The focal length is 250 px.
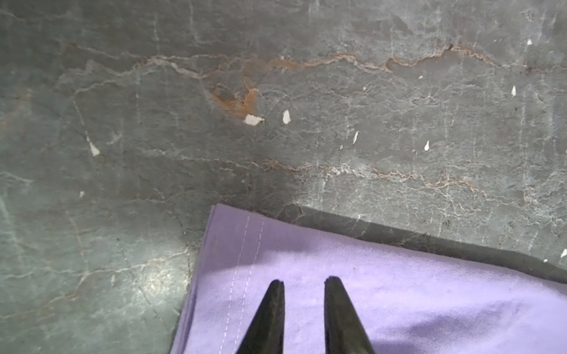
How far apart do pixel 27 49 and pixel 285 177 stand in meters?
0.098

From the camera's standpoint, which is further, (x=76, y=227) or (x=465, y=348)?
(x=465, y=348)

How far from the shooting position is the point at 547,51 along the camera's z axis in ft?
0.395

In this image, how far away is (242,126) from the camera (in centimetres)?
10.6

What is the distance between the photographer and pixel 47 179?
101 mm

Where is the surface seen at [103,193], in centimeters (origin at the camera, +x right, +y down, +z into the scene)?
(-6.8, 0.5, 10.5)

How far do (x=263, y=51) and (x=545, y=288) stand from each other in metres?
0.211

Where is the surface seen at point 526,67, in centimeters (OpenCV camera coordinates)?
(13.0, -5.4, 12.0)

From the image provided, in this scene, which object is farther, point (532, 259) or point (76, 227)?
point (532, 259)

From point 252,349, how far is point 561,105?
19.4 centimetres

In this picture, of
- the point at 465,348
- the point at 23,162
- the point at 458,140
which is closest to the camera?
the point at 23,162

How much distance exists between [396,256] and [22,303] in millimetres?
156

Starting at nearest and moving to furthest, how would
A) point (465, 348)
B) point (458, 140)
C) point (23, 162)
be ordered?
point (23, 162) < point (458, 140) < point (465, 348)

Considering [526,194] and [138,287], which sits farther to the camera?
[526,194]

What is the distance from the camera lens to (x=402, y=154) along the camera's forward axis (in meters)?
0.121

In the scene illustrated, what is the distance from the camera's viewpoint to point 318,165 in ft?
0.378

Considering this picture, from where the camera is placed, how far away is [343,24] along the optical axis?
10.2 centimetres

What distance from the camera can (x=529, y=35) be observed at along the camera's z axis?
116 millimetres

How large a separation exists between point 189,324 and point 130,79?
9.8 centimetres

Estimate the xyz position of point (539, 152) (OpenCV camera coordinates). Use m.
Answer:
(0.148, -0.013, 0.135)

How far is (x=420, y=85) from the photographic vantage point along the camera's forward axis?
114mm

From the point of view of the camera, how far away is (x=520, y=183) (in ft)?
0.451

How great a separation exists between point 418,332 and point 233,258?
0.108m
